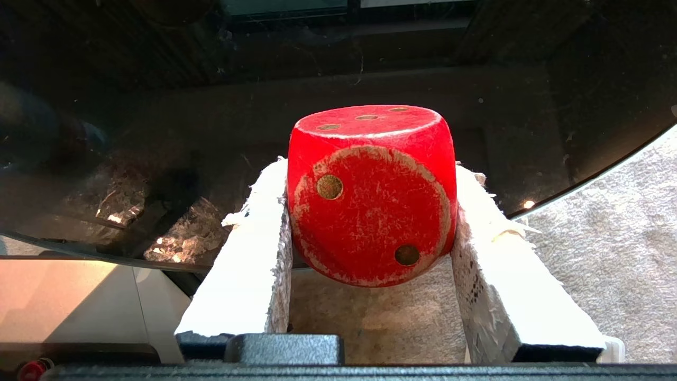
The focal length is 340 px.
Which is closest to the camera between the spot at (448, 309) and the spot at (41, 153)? The spot at (41, 153)
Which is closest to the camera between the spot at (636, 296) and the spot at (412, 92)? The spot at (412, 92)
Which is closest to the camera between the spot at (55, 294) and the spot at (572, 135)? The spot at (572, 135)
